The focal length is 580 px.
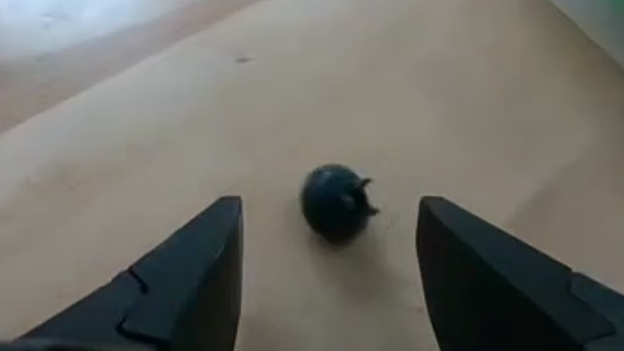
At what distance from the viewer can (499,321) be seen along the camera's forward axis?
77 millimetres

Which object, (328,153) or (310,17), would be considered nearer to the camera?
(328,153)

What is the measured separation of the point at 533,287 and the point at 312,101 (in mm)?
84

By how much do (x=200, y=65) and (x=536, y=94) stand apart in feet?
0.29

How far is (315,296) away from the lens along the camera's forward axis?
11.9cm

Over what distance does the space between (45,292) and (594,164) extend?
0.417ft

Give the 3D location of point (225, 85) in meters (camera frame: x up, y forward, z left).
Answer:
(0.023, 0.146, 0.022)

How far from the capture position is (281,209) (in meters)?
0.13

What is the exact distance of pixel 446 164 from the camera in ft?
0.46

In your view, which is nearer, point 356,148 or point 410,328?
point 410,328

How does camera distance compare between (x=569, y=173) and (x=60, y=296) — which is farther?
(x=569, y=173)

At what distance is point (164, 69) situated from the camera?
0.15 m

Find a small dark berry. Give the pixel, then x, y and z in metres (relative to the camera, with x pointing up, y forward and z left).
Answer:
(337, 200), at (-0.005, 0.123, -0.005)

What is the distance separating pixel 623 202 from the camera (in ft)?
0.46

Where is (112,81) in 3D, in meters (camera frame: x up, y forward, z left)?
(0.023, 0.143, 0.050)

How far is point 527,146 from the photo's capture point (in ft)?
0.48

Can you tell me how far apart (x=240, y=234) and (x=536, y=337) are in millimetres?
48

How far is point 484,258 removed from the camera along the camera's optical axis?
81 millimetres
